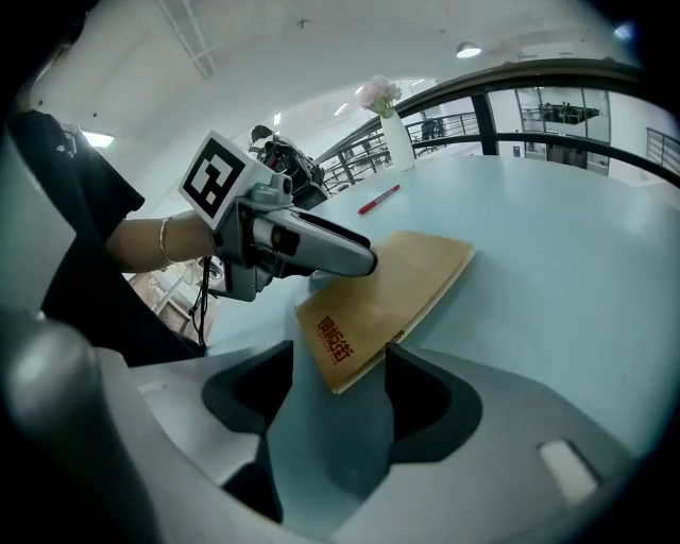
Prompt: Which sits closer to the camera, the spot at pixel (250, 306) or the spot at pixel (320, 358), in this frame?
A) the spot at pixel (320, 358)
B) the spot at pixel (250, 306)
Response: A

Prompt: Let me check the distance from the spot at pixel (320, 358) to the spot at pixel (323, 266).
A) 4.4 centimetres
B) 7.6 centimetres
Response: B

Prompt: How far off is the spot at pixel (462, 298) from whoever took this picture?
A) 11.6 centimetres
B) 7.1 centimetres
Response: A

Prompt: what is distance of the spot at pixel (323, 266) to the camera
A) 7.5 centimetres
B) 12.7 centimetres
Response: B

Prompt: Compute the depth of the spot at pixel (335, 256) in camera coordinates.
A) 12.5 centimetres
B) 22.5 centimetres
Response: A

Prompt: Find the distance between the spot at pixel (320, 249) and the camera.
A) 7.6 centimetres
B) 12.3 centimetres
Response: B

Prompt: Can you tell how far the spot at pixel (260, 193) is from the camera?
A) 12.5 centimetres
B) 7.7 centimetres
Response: A

